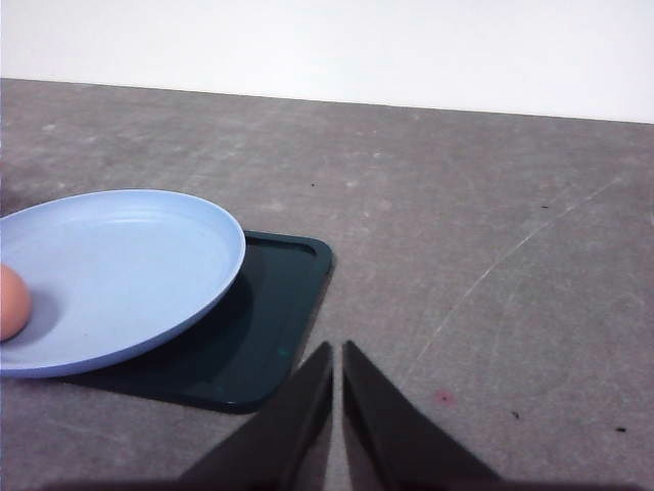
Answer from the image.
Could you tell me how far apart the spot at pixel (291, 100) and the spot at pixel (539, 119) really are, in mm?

363 millimeters

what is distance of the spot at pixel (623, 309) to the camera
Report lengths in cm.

31.7 centimeters

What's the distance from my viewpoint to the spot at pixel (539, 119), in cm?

65.9 centimeters

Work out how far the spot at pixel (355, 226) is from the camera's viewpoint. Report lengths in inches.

15.9 inches

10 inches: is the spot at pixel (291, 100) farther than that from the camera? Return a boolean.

True

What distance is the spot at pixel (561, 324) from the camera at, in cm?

30.4 centimeters

